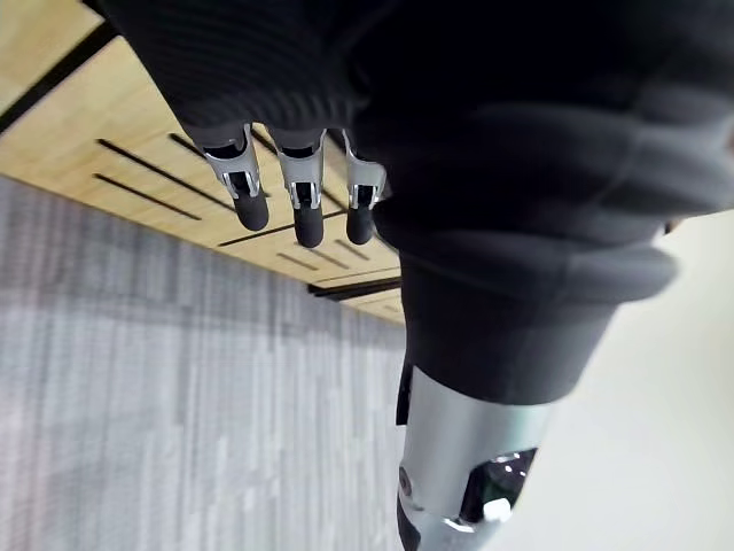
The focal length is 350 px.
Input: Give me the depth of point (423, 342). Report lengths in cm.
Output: 6.9
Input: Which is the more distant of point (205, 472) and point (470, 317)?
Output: point (205, 472)
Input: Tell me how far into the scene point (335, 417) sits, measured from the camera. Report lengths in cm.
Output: 135.8
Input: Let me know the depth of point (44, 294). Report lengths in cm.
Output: 59.7
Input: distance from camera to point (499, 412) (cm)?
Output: 6.6
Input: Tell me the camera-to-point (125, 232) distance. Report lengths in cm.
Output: 73.6
